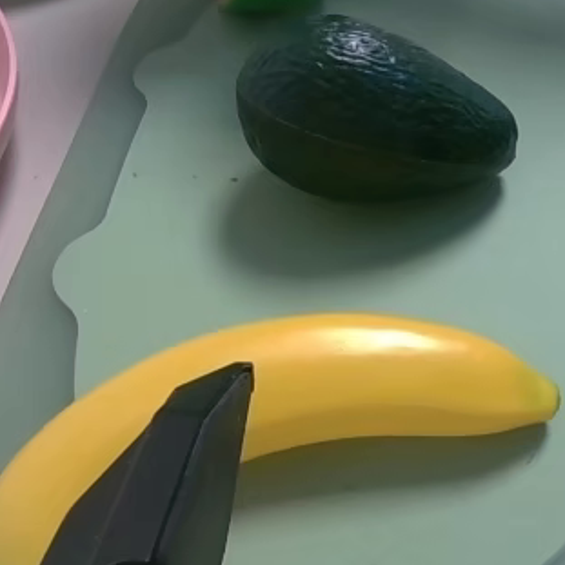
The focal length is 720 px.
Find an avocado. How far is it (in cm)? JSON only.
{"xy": [353, 115], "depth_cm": 21.3}
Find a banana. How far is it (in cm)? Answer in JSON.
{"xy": [338, 375], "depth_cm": 18.2}
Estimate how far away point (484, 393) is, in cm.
19.0
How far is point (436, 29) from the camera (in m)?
0.305
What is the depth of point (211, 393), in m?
0.110
